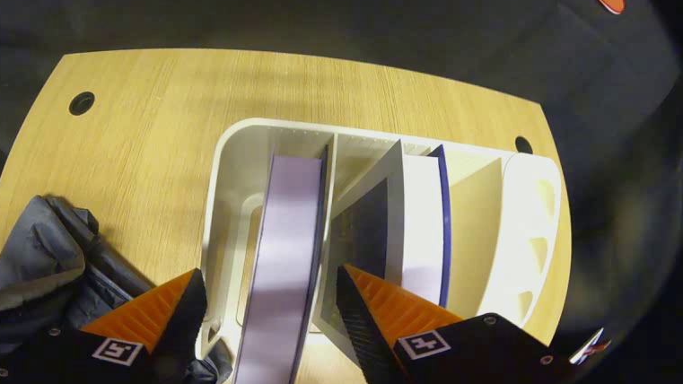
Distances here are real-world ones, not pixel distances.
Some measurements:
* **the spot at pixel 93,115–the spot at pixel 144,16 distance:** 20.6 centimeters.
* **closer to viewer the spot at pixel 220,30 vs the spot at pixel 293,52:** The spot at pixel 220,30.
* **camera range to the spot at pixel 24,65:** 27.6 centimeters.
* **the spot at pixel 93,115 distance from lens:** 31.7 centimeters.
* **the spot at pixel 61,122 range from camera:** 29.3 centimeters.
